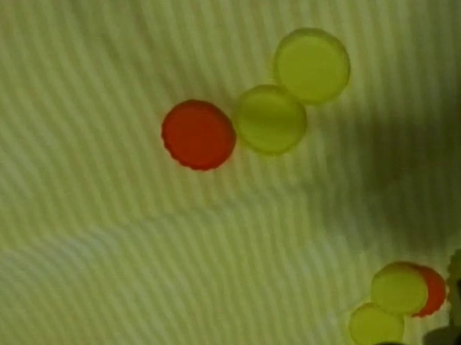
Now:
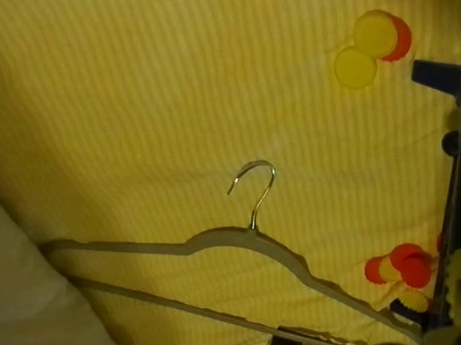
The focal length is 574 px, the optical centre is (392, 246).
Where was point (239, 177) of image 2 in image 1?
out of view
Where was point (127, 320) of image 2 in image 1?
out of view
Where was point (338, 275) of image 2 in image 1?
out of view
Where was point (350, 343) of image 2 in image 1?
out of view
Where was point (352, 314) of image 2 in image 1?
out of view
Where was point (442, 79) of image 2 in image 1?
out of view
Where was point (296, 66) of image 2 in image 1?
[301, 333]
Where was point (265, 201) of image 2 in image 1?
out of view
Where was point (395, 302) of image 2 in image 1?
out of view
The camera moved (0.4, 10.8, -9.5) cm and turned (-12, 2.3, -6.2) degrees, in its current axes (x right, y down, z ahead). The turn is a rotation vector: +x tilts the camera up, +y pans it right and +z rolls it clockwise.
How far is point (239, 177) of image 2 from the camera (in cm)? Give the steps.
Match in image 1: out of view, so can't triangulate
Estimated depth ≈ 49.8 cm
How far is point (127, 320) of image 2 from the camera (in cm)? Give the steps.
Match in image 1: out of view, so can't triangulate
Estimated depth ≈ 64.3 cm
